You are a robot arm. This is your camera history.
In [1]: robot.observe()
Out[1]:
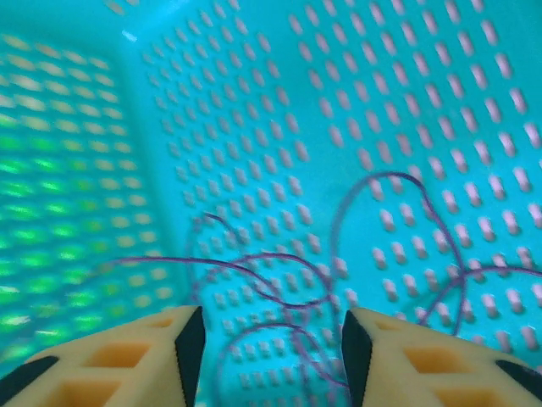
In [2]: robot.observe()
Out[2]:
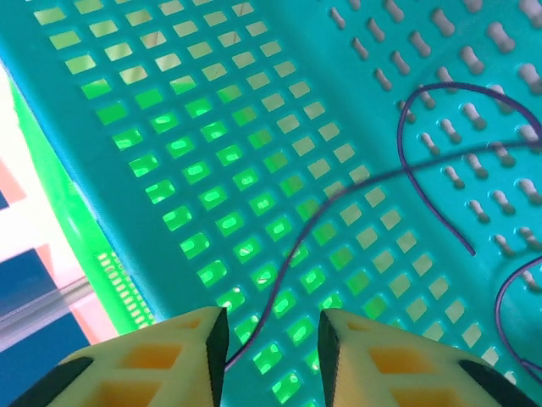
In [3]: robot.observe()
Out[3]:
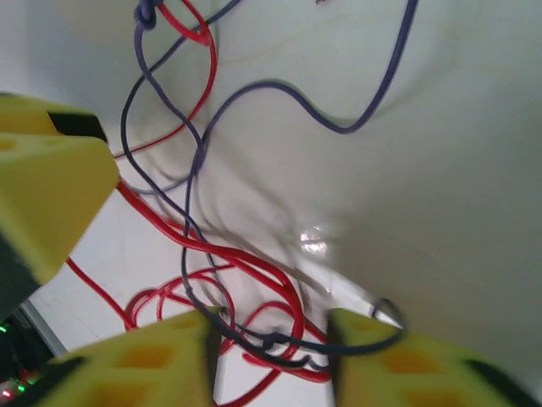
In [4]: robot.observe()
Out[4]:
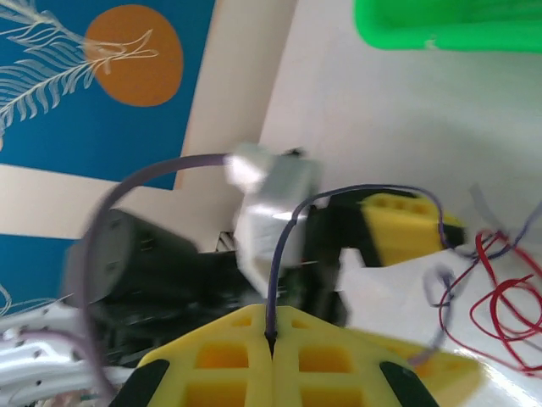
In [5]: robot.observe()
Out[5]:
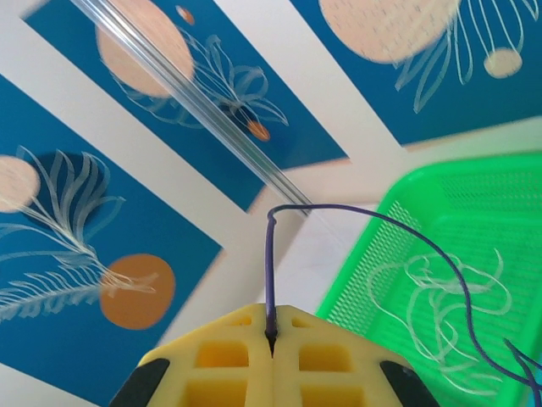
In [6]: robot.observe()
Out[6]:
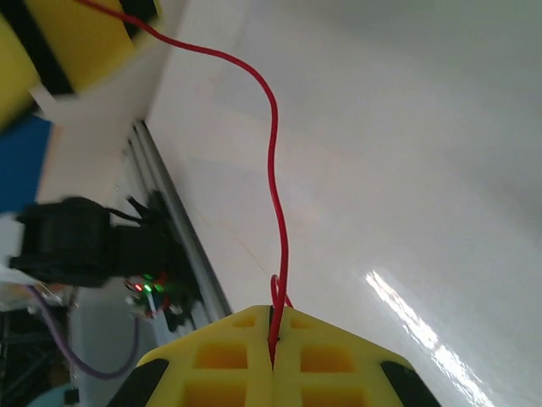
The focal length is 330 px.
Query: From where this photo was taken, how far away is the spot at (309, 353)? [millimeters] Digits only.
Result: 71
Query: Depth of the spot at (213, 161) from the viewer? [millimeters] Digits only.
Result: 368
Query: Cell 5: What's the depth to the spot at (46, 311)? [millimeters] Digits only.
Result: 631
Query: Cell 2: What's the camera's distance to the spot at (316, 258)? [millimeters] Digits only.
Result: 116
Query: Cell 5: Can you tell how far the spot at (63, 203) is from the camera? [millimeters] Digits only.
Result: 656
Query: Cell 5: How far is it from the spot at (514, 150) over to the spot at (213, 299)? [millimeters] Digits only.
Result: 666
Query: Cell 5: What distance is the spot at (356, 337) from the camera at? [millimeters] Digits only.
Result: 72
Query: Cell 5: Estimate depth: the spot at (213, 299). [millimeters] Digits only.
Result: 808
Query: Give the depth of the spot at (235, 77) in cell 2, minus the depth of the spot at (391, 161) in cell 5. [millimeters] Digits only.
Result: -487
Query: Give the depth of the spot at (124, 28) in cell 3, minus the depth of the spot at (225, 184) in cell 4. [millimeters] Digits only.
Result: -558
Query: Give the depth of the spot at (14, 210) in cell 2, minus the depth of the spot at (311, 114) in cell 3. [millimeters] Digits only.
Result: 220
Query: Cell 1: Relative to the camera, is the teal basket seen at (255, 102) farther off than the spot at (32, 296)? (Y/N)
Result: Y
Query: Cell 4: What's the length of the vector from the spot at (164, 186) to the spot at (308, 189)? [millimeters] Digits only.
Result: 549
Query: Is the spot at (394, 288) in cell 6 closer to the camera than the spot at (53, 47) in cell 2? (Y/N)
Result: N
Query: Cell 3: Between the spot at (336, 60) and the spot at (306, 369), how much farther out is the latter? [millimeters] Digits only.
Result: 24
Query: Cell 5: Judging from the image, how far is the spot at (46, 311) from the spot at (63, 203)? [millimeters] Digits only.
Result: 210
